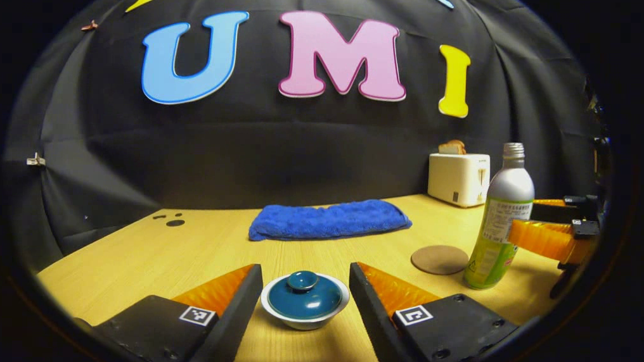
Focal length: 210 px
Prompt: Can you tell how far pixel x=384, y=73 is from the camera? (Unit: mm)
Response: 472 millimeters

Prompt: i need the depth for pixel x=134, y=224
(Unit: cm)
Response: 37.8 centimeters

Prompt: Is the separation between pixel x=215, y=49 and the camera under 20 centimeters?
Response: no

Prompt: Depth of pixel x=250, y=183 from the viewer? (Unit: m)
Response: 0.532 meters

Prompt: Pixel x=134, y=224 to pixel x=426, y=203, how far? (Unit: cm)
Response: 86.6 centimeters

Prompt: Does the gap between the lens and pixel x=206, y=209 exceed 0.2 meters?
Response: yes

